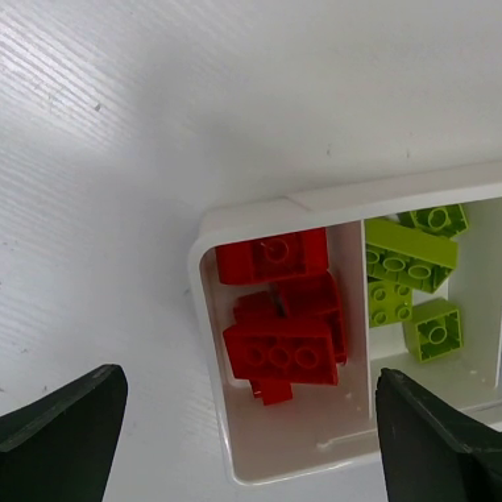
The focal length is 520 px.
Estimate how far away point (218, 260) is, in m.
0.283
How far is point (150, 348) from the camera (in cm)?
33.3
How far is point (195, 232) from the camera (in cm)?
31.1
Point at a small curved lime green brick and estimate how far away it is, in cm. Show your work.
Location: (435, 328)
Endpoints: (405, 338), (460, 320)
Apparent size = sqrt((460 - 405)**2 + (338 - 320)**2) = 58 px
Real size ~ 3.8 cm
Depth = focal length * real size / apparent size = 520 * 3.8 / 58 = 34.1 cm
